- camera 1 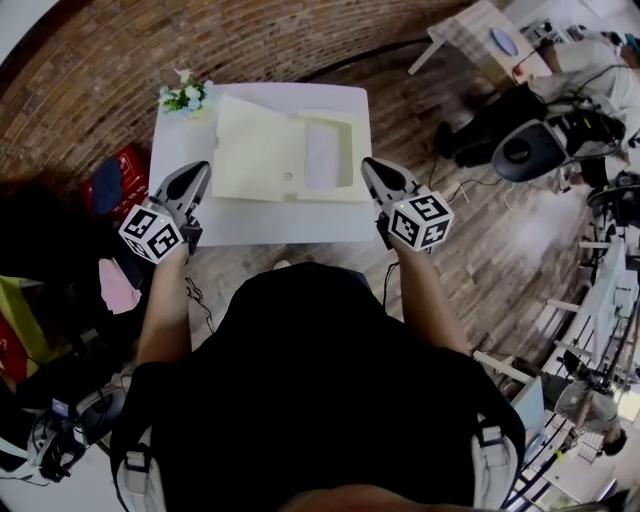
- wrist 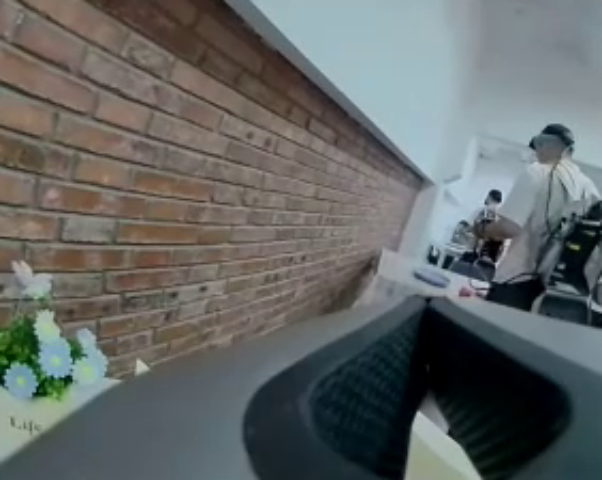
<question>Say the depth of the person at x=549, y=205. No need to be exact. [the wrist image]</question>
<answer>4 ft</answer>
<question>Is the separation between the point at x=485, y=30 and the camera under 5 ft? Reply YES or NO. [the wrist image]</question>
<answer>NO</answer>
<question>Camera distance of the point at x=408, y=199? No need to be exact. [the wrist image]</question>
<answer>9 ft</answer>
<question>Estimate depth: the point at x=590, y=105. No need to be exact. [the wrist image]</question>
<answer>7 ft</answer>
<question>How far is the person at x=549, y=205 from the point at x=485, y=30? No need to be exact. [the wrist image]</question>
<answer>8 ft</answer>
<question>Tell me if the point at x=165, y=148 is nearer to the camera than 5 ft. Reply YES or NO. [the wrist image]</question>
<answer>YES</answer>
